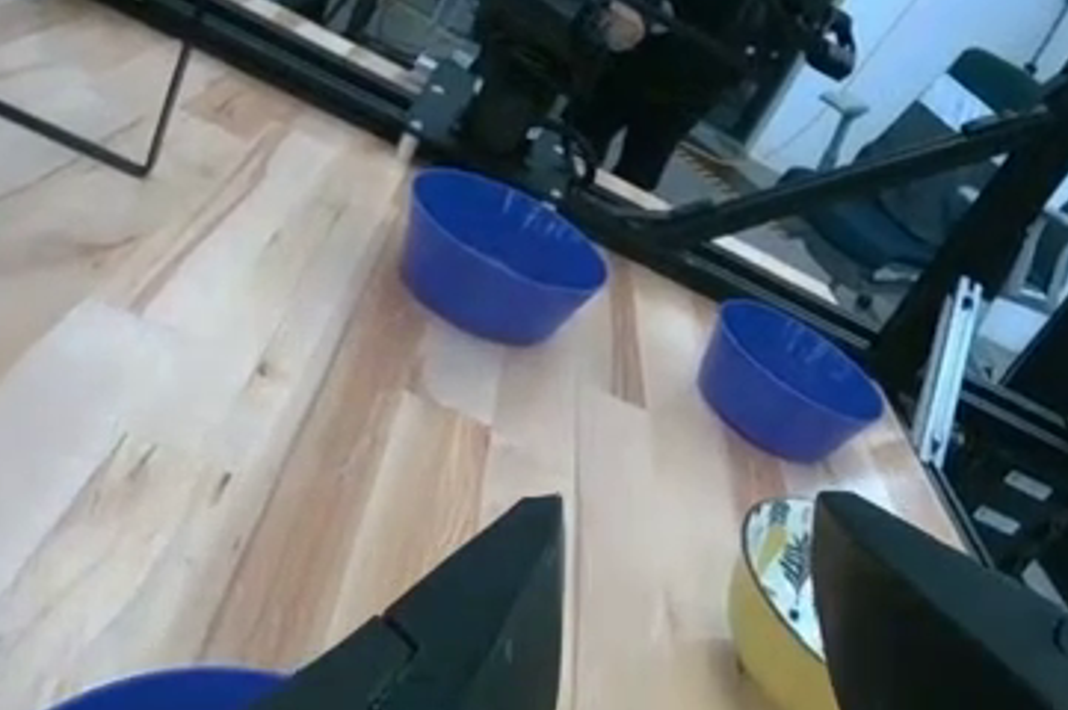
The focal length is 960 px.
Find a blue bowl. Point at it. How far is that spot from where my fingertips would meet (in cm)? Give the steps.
Where the fingertips would meet: at (699, 544), depth ≈ 11.0 cm
Blue bowl: at (507, 276), depth ≈ 49.0 cm
Ahead = object depth - fingertip depth = 49.0 - 11.0 = 38.0 cm
Right of the fingertips ≈ -6.2 cm
Down from the fingertips ≈ -7.0 cm
Total distance = √(ahead² + right² + down²) = √(38.0² + (-6.2)² + (-7.0)²) = 39.1 cm
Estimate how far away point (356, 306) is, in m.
0.48
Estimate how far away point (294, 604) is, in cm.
30.9
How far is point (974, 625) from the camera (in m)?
0.07
